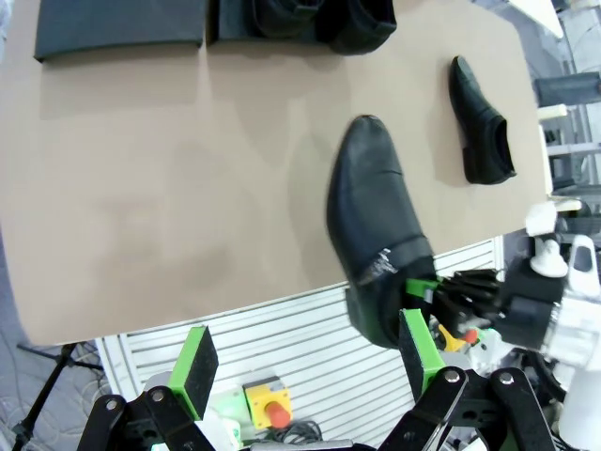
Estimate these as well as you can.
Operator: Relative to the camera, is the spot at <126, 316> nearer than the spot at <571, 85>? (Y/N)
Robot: Y.
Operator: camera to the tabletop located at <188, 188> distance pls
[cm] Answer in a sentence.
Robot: The camera is 41.7 cm from the tabletop located at <188, 188>.
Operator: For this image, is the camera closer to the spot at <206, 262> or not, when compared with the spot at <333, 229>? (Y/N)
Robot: N.
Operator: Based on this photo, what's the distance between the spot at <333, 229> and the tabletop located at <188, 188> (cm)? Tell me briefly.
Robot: Around 19.4 cm, point to point.
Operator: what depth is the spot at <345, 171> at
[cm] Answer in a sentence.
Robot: The depth is 35.5 cm.
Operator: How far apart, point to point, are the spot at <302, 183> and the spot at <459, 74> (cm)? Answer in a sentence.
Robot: That's roughly 40.9 cm.
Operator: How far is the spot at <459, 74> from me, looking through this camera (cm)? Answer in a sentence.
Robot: It's roughly 58.4 cm from the lens.
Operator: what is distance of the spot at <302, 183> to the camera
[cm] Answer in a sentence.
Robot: It's 48.4 cm away.
